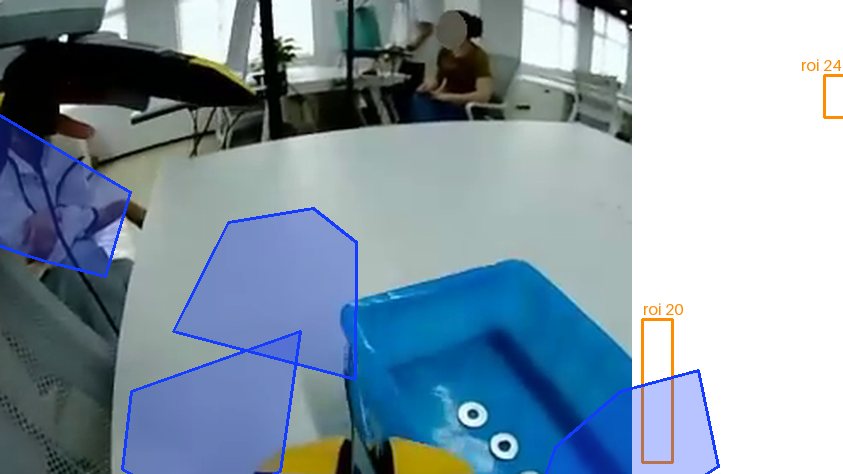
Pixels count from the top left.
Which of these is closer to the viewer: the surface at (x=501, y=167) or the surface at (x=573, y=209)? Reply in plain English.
The surface at (x=573, y=209) is closest.

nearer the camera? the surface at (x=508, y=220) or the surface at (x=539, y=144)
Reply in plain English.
It's the surface at (x=508, y=220).

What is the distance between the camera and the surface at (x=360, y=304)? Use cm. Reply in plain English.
17.7 cm from the camera.

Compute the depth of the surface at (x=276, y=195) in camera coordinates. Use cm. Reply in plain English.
Roughly 43.8 cm from the viewpoint.

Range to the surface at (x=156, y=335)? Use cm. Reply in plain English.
Its depth is about 24.3 cm.

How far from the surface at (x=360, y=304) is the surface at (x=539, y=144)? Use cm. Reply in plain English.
Around 64.7 cm.

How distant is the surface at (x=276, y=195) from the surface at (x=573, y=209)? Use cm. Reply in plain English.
It's about 37.3 cm.

